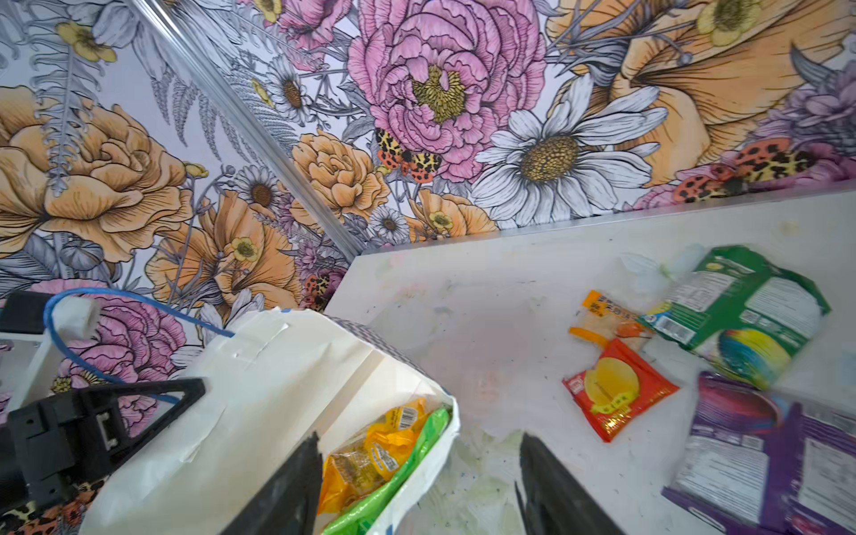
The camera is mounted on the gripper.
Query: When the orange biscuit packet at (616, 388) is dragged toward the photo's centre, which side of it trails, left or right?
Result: right
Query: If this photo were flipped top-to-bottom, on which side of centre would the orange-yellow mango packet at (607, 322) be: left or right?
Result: right
